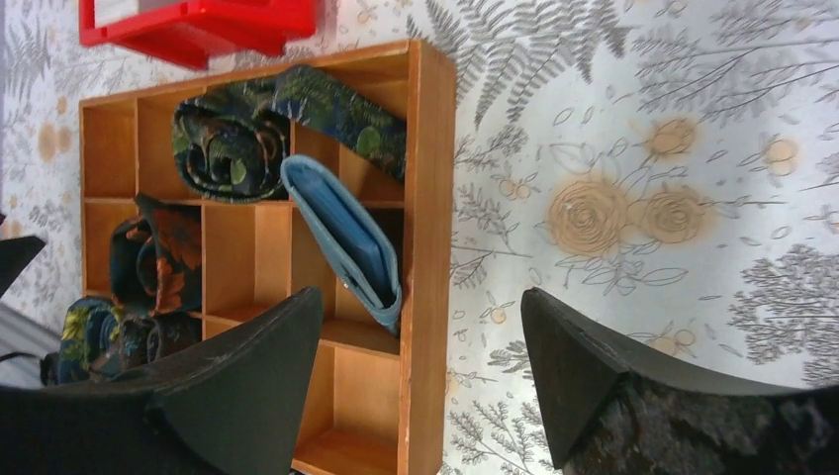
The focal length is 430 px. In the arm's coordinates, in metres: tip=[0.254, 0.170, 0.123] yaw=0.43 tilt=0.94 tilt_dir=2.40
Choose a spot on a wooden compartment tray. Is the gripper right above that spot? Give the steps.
Wooden compartment tray: at (371, 427)
Where the gripper would land: (517, 266)
Offset right in the image ≈ -0.104 m
Offset up in the image ≈ -0.119 m
Image right, in the arm's axes = (cos(yaw), sin(yaw)) = (cos(0.43), sin(0.43)) = (0.909, 0.417)
Image up, in the arm's axes = (-sin(yaw), cos(yaw)) = (-0.417, 0.909)
Move = offset right * image right + offset up * image up = -0.104 * (0.909, 0.417) + (-0.119) * (-0.417, 0.909) = (-0.045, -0.152) m
New position = tip + move = (0.254, 0.170) + (-0.045, -0.152) = (0.209, 0.018) m
Length of the move = sqrt((-0.045)^2 + (-0.152)^2) = 0.159 m
Lined up (within 0.02 m)? 0.159 >= 0.02, so no
